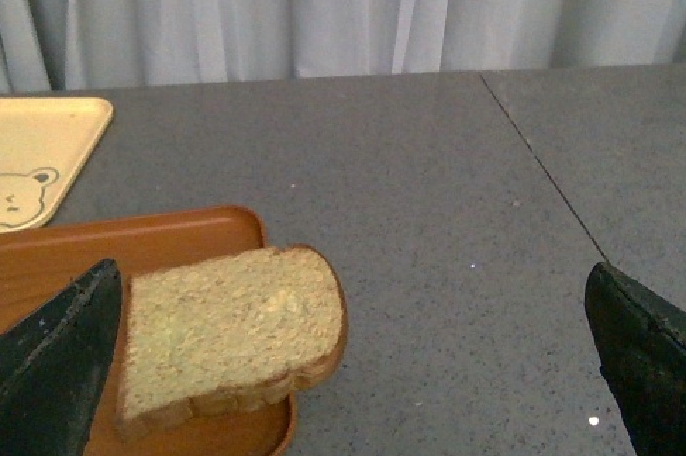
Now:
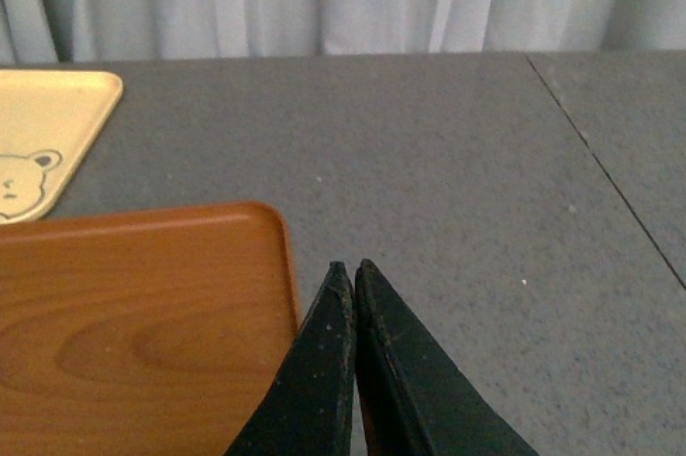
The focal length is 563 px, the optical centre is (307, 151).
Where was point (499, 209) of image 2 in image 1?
[452, 206]
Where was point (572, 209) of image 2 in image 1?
[516, 204]
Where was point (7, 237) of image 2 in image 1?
[12, 243]
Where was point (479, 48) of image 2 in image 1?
[437, 68]
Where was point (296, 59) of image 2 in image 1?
[271, 83]
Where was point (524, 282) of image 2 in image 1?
[473, 266]
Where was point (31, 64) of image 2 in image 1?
[26, 92]
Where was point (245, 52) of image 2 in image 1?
[225, 77]
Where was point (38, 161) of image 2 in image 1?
[37, 178]
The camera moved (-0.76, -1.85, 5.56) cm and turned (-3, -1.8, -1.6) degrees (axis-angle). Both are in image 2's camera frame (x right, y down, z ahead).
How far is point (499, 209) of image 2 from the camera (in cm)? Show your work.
In image 1: (452, 206)
Lens distortion: small
Corrected for the turn = (452, 206) rotated by (3, 1.8, 1.6) degrees = (469, 181)
Disparity in x = 469 - 499 = -30 px
Pixels from centre = 469 - 307 = 162 px
Depth = (focal length × move right - pixels from centre × move ahead) / disparity = (563 × (-0.76) - 162 × 5.56) / (-30) = (-427.88 - 900.72) / (-30) = -1328.6 / (-30) = 44.3 cm
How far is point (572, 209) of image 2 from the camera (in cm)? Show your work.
In image 1: (516, 204)
Lens distortion: small
Corrected for the turn = (516, 204) rotated by (3, 1.8, 1.6) degrees = (534, 181)
Disparity in x = 534 - 572 = -38 px
Pixels from centre = 534 - 307 = 227 px
Depth = (focal length × move right - pixels from centre × move ahead) / disparity = (563 × (-0.76) - 227 × 5.56) / (-38) = (-427.88 - 1262.12) / (-38) = -1690 / (-38) = 44.5 cm
